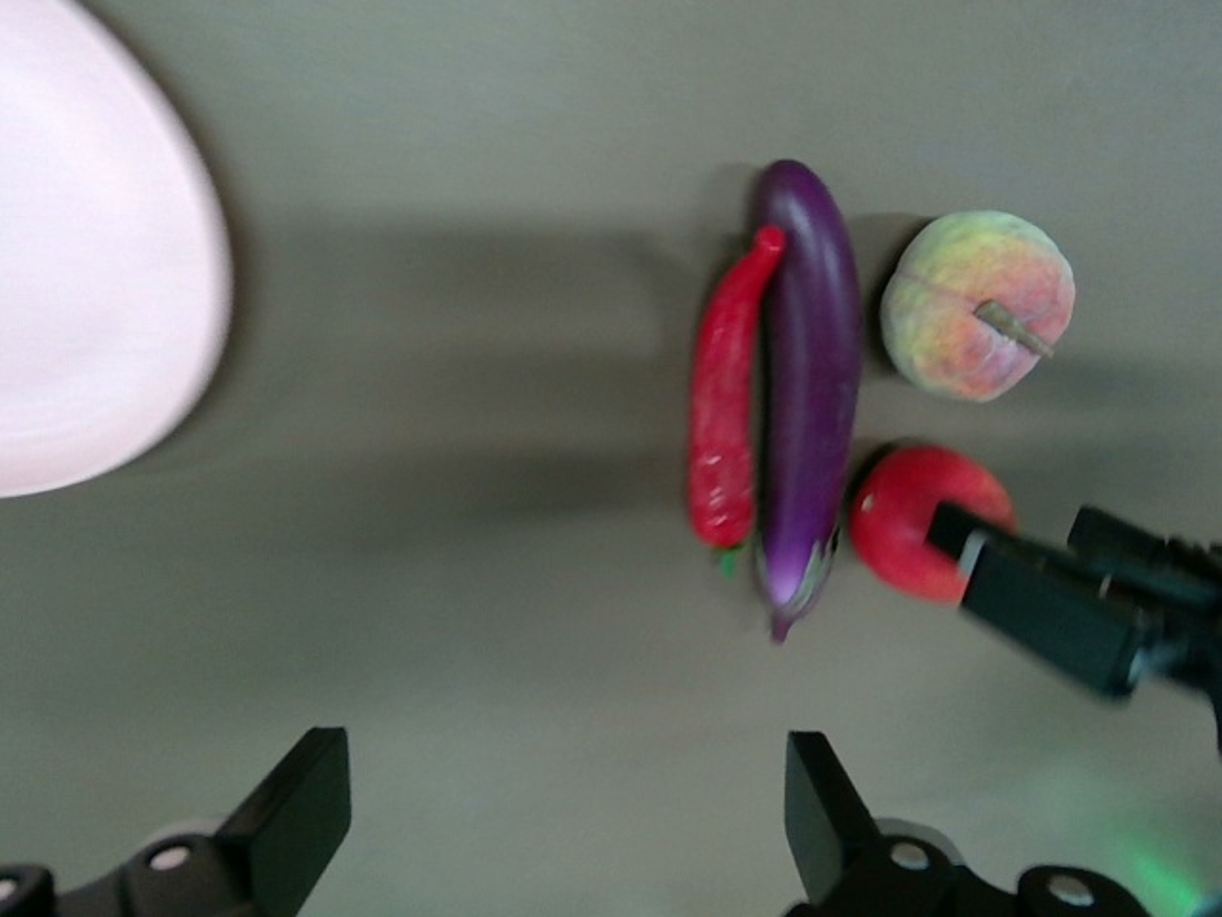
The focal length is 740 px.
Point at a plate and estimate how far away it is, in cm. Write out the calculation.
Position in the image: (111, 228)
Edge pixels: (115, 41), (115, 467)
Span in the image = 467 - 41 = 426 px
Physical span ≈ 15.5 cm
Distance = focal length × physical span / span in the image = 740 × 15.5 / 426 = 26.9 cm
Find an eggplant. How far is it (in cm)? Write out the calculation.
Position in the image: (812, 304)
Edge pixels: (766, 401), (856, 400)
Span in the image = √((856 - 766)² + (401 - 400)²) = 90 px
Physical span ≈ 4.1 cm
Distance = focal length × physical span / span in the image = 740 × 4.1 / 90 = 33.7 cm
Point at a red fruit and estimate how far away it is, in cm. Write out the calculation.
Position in the image: (898, 497)
Edge pixels: (882, 579), (972, 460)
Span in the image = √((972 - 882)² + (579 - 460)²) = 149 px
Physical span ≈ 7.4 cm
Distance = focal length × physical span / span in the image = 740 × 7.4 / 149 = 36.8 cm
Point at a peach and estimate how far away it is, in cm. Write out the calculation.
Position in the image: (978, 297)
Edge pixels: (934, 392), (1021, 217)
Span in the image = √((1021 - 934)² + (392 - 217)²) = 195 px
Physical span ≈ 7.7 cm
Distance = focal length × physical span / span in the image = 740 × 7.7 / 195 = 29.2 cm
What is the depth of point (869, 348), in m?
0.368
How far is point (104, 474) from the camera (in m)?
0.317
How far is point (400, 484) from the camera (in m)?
0.347
